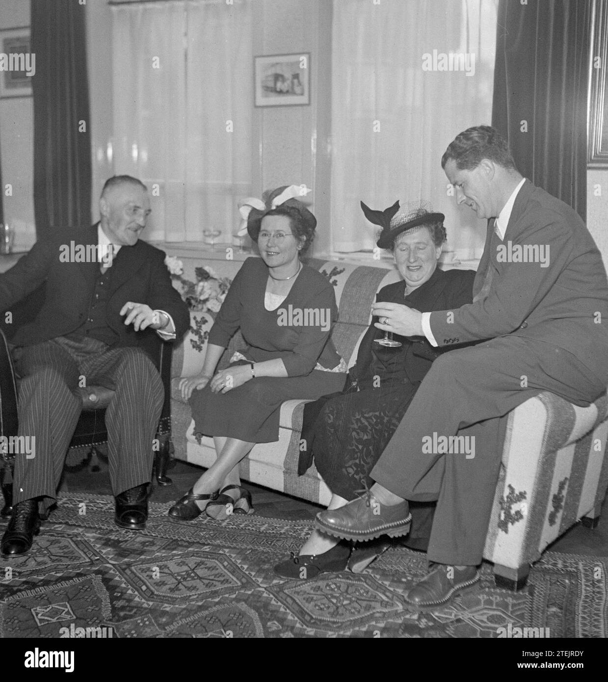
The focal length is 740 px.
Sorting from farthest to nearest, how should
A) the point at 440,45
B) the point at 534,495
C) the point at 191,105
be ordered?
1. the point at 191,105
2. the point at 440,45
3. the point at 534,495

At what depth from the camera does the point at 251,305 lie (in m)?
3.12

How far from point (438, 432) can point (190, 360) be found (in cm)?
148

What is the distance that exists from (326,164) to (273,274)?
1.41 meters

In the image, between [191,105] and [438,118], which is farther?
[191,105]

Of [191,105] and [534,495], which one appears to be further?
[191,105]

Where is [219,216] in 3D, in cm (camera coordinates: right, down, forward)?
(-53, -79, 471)

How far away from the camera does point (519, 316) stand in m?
2.26

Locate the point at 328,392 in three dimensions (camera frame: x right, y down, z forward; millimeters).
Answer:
(96, 206, 2969)

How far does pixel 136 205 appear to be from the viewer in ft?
10.2

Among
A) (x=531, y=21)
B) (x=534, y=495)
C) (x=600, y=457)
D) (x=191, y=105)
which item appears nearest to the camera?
(x=534, y=495)

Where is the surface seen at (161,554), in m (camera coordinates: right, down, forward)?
(-0.48, 0.72, 2.53)

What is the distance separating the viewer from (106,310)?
3.11 m

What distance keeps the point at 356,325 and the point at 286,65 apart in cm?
181

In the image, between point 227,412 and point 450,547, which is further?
point 227,412

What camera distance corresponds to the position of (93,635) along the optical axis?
2025mm

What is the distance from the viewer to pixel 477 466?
7.39 feet

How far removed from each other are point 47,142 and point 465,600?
393 cm

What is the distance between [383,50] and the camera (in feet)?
13.3

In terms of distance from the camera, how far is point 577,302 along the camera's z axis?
7.52 feet

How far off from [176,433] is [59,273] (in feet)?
2.78

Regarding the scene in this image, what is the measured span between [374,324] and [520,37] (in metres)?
1.76
